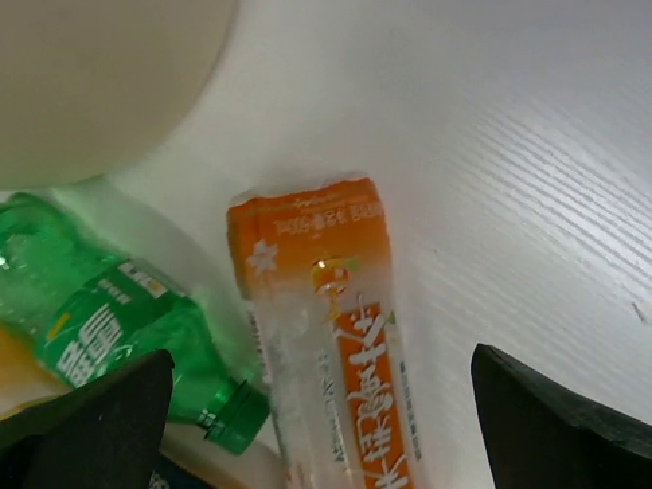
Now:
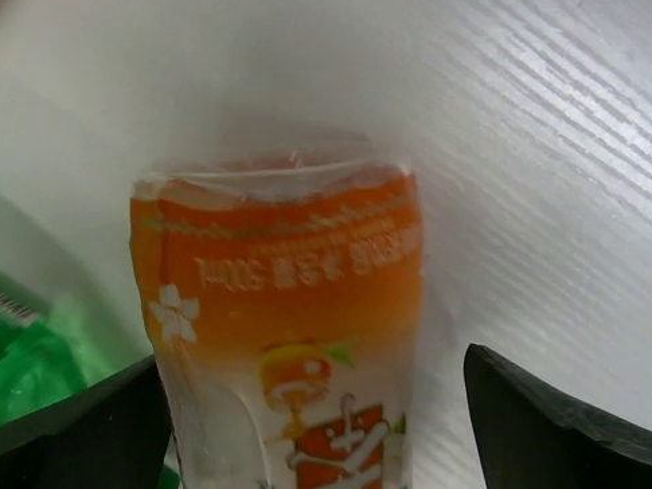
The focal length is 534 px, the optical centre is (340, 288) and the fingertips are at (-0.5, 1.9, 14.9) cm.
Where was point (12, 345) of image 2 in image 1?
[175, 304]
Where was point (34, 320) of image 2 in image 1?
[185, 293]
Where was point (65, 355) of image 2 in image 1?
[201, 317]
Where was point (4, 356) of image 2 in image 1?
[171, 310]
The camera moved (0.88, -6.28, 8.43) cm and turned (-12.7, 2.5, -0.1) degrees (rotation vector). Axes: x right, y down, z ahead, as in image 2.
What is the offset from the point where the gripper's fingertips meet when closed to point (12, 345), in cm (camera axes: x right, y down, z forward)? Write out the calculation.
In image 1: (175, 304)
Lens distortion: small
Corrected for the turn = (175, 304) rotated by (12.7, -2.5, 0.1) degrees = (146, 183)
Parallax in y = 183 - 345 = -162 px
Pixels from centre = 183 - 288 = -105 px
Depth = (focal length * move down - pixels from centre * move ahead) / parallax = (534 * (-6.28) - (-105) * 8.43) / (-162) = (-3353.52 - (-885.15)) / (-162) = -2468.37 / (-162) = 15.2 cm
Right of the camera = (x - centre x) * depth / focal length = (12 - 340) * 15.2 / 534 = -9.3 cm
Down from the camera = (y - centre y) * depth / focal length = (345 - 288) * 15.2 / 534 = 1.6 cm
Offset = (right, down, depth) - fingertips = (-9.3, 1.6, 15.2) - (-0.5, 1.9, 14.9) = (-8.8, -0.3, 0.3) cm
Would closing now pinch that exact spot? no
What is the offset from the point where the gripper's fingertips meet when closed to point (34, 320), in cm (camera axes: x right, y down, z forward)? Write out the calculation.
In image 1: (185, 293)
Lens distortion: small
Corrected for the turn = (185, 293) rotated by (12.7, -2.5, 0.1) degrees = (155, 172)
Parallax in y = 172 - 320 = -148 px
Pixels from centre = 172 - 288 = -116 px
Depth = (focal length * move down - pixels from centre * move ahead) / parallax = (534 * (-6.28) - (-116) * 8.43) / (-148) = (-3353.52 - (-977.88)) / (-148) = -2375.64 / (-148) = 16.1 cm
Right of the camera = (x - centre x) * depth / focal length = (34 - 340) * 16.1 / 534 = -9.2 cm
Down from the camera = (y - centre y) * depth / focal length = (320 - 288) * 16.1 / 534 = 1.0 cm
Offset = (right, down, depth) - fingertips = (-9.2, 1.0, 16.1) - (-0.5, 1.9, 14.9) = (-8.7, -0.9, 1.2) cm
Would closing now pinch that exact spot? no
